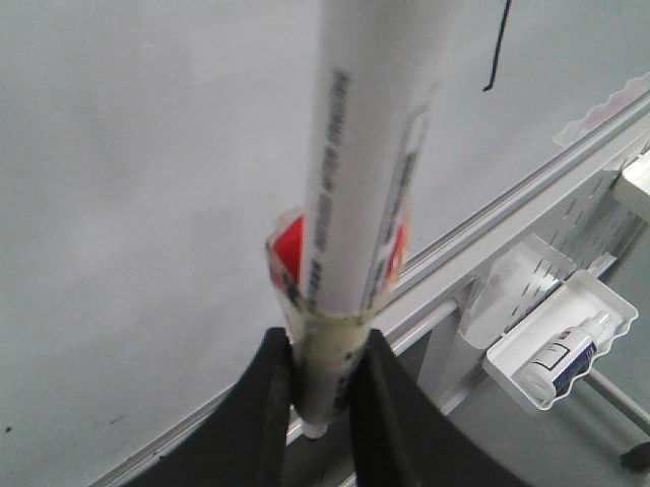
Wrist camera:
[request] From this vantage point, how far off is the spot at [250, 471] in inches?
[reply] I'd say 2.5 in.
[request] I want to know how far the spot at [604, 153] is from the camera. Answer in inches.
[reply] Approximately 15.0 in.
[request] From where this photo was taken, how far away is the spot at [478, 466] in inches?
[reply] 2.6 in.
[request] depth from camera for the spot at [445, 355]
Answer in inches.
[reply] 16.4 in or so.
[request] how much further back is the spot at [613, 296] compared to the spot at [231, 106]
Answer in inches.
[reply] 20.3 in.
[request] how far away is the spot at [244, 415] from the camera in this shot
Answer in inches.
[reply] Depth: 3.0 in.
